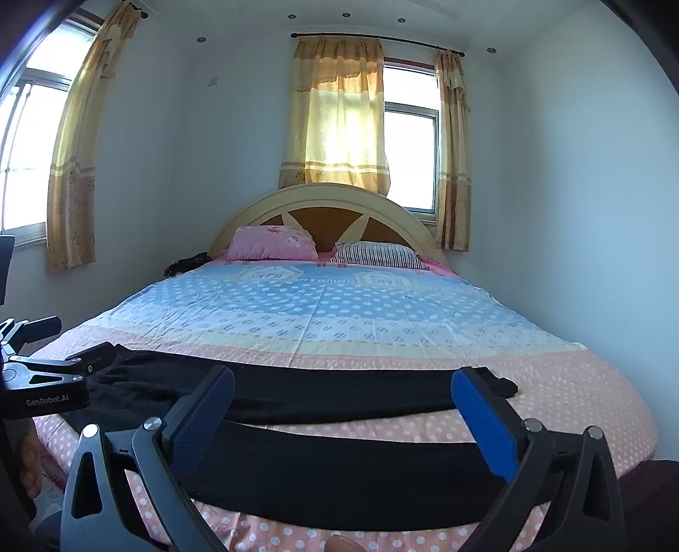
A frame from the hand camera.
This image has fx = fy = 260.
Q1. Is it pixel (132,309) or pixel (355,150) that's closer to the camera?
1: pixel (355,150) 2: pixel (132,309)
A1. 2

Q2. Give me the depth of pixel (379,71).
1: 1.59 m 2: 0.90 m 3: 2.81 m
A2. 1

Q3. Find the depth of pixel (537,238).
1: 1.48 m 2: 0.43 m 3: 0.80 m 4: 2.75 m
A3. 1

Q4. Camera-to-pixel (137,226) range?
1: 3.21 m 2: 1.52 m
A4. 2

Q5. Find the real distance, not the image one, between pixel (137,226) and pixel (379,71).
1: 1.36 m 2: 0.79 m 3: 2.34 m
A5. 3

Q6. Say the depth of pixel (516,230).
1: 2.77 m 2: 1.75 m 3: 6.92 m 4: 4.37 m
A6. 2

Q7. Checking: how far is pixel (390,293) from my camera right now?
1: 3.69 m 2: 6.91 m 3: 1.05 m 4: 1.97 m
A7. 3

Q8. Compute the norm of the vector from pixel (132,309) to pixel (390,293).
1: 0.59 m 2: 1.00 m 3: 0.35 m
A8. 2

